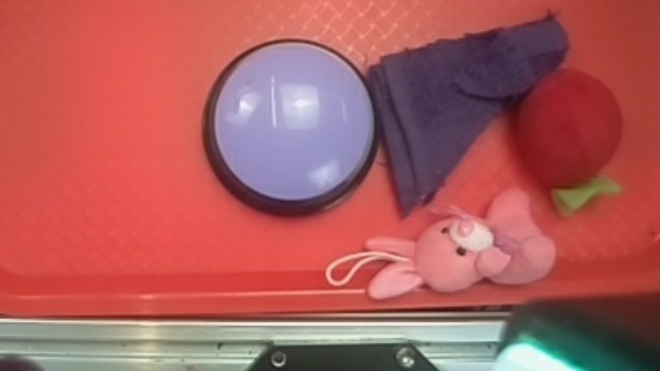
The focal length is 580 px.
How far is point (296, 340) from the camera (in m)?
0.280
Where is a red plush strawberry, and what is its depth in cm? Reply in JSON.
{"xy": [568, 129], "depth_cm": 25.7}
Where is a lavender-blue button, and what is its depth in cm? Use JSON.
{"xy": [291, 122], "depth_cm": 26.4}
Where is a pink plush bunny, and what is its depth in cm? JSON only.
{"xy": [465, 255], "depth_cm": 26.0}
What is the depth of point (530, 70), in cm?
27.2
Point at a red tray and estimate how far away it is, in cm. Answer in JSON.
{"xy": [72, 215], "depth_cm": 29.2}
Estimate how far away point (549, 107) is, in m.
0.261
